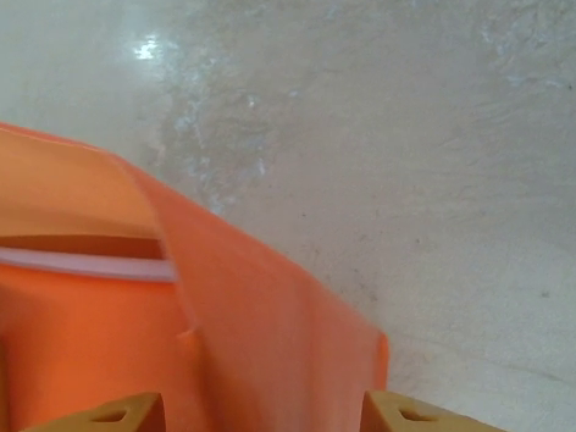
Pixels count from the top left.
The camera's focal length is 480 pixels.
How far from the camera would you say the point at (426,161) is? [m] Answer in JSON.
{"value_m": 0.251}
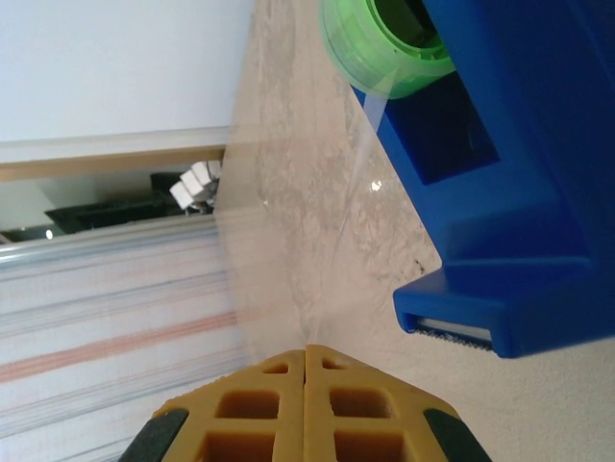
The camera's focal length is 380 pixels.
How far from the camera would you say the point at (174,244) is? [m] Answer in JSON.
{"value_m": 0.951}
